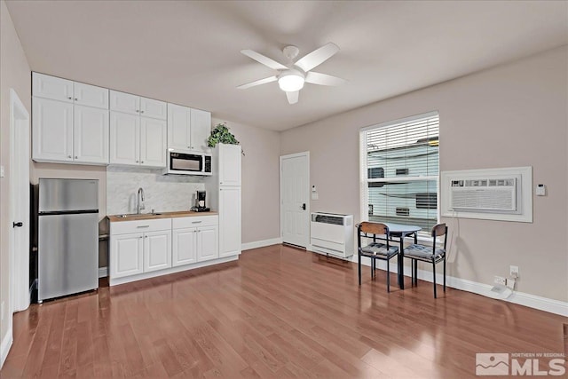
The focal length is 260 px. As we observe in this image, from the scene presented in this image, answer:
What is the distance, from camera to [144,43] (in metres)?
2.57

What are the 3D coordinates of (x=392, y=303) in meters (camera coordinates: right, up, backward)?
(1.24, -1.29, -2.95)

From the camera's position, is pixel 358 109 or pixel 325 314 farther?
pixel 358 109

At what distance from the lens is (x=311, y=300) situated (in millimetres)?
3037

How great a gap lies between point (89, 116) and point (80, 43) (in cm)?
121

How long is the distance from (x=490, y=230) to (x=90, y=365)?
13.7ft

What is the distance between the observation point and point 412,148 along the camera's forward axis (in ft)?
13.1

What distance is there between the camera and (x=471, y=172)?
3.26 metres

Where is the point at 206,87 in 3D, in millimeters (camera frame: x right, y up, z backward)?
(-1089, 1431, -3643)

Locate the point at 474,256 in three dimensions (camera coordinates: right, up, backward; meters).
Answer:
(2.38, -0.83, -3.25)

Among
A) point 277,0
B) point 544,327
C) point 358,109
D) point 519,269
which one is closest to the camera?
point 277,0

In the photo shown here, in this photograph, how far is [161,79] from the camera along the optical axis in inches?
133

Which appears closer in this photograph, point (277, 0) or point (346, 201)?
point (277, 0)

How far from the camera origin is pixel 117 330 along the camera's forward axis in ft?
7.89

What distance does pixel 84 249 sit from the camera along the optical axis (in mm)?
3246

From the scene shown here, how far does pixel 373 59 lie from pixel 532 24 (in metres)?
1.34

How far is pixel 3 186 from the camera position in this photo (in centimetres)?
211

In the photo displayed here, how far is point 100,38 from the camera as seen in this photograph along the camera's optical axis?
2.49 metres

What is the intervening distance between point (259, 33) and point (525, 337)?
360 centimetres

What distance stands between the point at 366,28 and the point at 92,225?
3837 millimetres

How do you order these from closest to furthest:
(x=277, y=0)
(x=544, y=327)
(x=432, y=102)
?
(x=277, y=0)
(x=544, y=327)
(x=432, y=102)

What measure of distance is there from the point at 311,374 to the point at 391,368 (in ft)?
1.94

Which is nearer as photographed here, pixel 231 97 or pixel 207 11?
pixel 207 11
